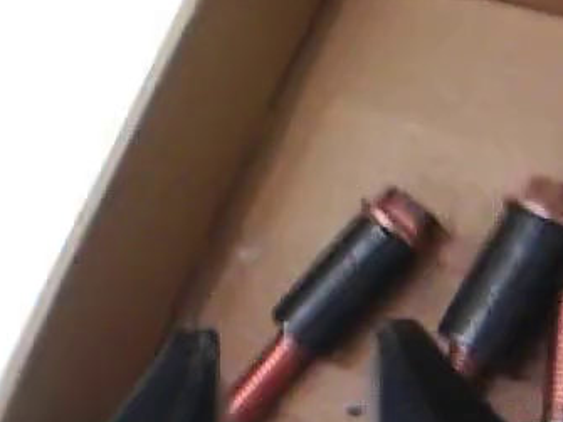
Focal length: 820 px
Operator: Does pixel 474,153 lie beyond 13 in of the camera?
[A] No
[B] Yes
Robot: A
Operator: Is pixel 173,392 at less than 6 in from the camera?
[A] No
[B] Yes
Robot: B
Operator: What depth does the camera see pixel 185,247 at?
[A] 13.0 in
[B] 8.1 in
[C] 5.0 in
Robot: B
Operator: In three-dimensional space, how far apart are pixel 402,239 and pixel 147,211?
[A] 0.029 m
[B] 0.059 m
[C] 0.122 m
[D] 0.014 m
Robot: B
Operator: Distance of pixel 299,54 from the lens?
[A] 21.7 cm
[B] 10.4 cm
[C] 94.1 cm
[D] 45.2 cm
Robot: A
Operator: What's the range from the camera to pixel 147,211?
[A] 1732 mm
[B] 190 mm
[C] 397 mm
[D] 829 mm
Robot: B
